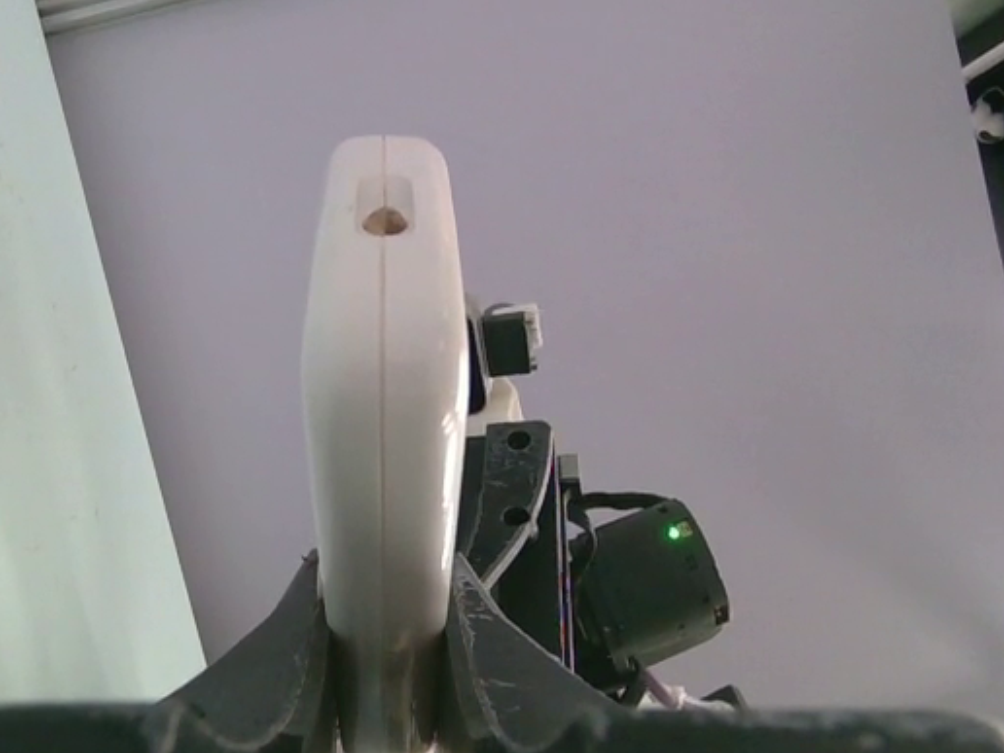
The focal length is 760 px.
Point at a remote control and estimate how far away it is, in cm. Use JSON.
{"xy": [380, 429], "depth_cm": 8.0}
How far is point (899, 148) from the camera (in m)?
0.788
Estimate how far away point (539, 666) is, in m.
0.091
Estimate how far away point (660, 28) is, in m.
0.786
